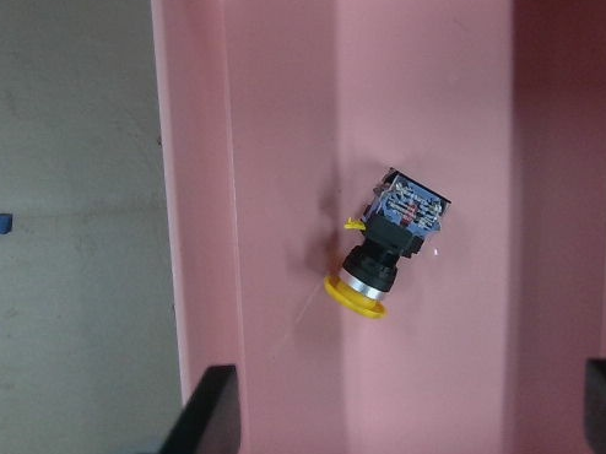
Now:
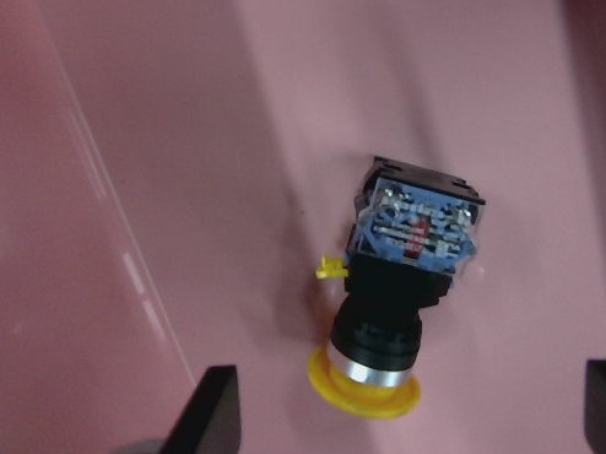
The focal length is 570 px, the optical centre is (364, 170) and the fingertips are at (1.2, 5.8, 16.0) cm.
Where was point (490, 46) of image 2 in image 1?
[469, 121]
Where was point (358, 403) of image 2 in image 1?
[352, 302]
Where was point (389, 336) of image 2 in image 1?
[380, 267]
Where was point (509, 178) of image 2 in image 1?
[464, 198]
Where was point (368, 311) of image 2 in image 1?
[372, 250]
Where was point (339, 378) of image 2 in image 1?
[343, 288]
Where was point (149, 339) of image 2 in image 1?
[227, 254]
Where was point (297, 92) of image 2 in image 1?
[356, 120]
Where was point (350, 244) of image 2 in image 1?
[367, 213]
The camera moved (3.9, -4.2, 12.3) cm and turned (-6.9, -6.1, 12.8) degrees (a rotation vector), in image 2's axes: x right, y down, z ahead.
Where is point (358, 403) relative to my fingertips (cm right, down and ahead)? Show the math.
Same point in image 1: (352, 302)
Lens distortion: small
With the camera's turn undone = (352, 302) rotated by (6.9, 6.1, -12.8) degrees = (434, 225)
Shift in y = 225 - 403 = -178 px
Pixels from centre = 225 - 170 = 55 px
Depth = (focal length × move down - pixels from centre × move ahead) / shift = (570 × (-4.2) - 55 × 12.3) / (-178) = (-2394 - 676.5) / (-178) = -3070.5 / (-178) = 17.2 cm
Right of the camera = (x - centre x) × depth / focal length = (358 - 364) × 17.2 / 570 = -0.2 cm
Down from the camera = (y - centre y) × depth / focal length = (403 - 170) × 17.2 / 570 = 7.0 cm
From the fingertips = (right, down, depth) - fingertips = (-0.2, 7.0, 17.2) - (1.2, 5.8, 16.0) = (-1.4, 1.2, 1.2) cm
Between the fingers? maybe
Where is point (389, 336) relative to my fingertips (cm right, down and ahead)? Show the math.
Same point in image 1: (380, 267)
Lens distortion: small
With the camera's turn undone = (380, 267) rotated by (6.9, 6.1, -12.8) degrees = (454, 186)
Shift in y = 186 - 336 = -150 px
Pixels from centre = 186 - 170 = 16 px
Depth = (focal length × move down - pixels from centre × move ahead) / shift = (570 × (-4.2) - 16 × 12.3) / (-150) = (-2394 - 196.8) / (-150) = -2590.8 / (-150) = 17.3 cm
Right of the camera = (x - centre x) × depth / focal length = (389 - 364) × 17.3 / 570 = 0.8 cm
Down from the camera = (y - centre y) × depth / focal length = (336 - 170) × 17.3 / 570 = 5.0 cm
From the fingertips = (right, down, depth) - fingertips = (0.8, 5.0, 17.3) - (1.2, 5.8, 16.0) = (-0.4, -0.8, 1.3) cm
Between the fingers? maybe
